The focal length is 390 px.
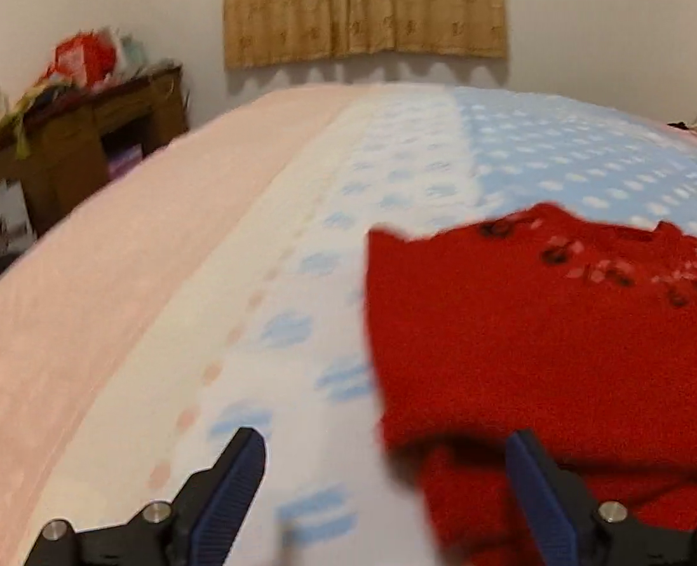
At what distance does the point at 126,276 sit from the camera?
284 millimetres

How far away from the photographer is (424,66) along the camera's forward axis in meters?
1.81

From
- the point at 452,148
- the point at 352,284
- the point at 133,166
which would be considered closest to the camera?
the point at 352,284

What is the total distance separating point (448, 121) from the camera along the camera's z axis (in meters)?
0.62

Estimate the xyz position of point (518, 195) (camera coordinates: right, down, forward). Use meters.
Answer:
(0.168, -0.092, 0.357)

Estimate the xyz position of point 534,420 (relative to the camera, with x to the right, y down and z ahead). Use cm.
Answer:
(7.3, 5.3, 13.3)

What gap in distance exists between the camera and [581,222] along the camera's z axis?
287mm

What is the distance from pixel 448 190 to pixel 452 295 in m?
0.19

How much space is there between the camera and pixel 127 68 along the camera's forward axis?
1748 mm

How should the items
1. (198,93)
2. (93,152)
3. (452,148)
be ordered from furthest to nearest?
1. (198,93)
2. (93,152)
3. (452,148)

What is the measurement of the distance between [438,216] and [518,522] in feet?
0.86

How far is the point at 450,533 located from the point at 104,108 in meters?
1.94

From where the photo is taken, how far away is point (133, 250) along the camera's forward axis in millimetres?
319

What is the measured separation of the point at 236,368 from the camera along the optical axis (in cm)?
19.7

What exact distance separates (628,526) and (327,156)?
0.49 meters

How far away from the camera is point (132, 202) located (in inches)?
17.03

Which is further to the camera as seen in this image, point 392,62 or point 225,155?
point 392,62

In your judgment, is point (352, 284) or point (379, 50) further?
point (379, 50)

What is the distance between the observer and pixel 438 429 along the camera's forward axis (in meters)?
0.14

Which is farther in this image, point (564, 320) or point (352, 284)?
point (352, 284)

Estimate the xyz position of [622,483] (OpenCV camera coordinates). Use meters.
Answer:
(0.109, 0.077, 0.110)

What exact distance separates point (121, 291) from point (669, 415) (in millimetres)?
361

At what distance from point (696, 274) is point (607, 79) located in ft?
6.83
